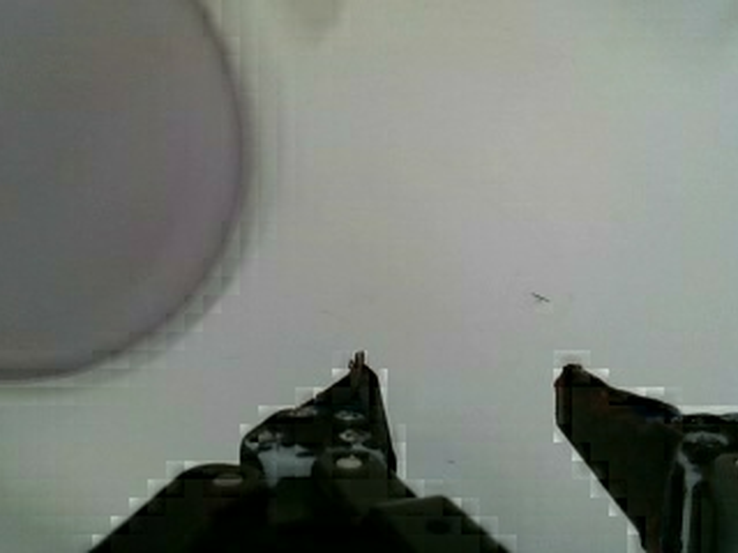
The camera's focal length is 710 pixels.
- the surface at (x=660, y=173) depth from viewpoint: 13.9 in
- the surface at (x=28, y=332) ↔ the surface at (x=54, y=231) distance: 1.9 in
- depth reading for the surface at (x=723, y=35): 14.1 in
